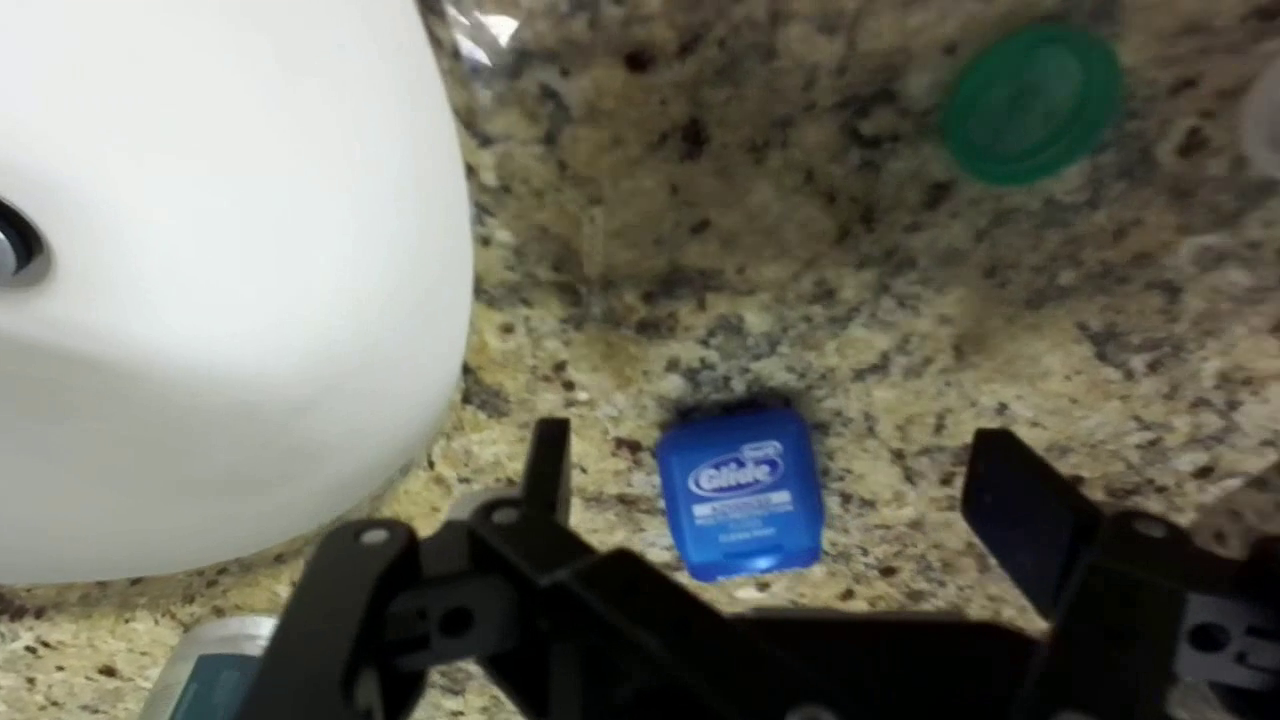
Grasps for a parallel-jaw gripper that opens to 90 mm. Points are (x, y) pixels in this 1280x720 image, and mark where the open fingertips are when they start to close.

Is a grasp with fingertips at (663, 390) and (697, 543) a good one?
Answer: Yes

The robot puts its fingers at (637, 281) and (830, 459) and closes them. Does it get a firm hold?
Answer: No

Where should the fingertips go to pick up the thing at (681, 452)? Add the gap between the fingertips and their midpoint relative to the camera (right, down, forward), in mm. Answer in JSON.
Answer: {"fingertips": [[625, 479], [855, 457]], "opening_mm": 63, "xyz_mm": [27, 29, 201]}

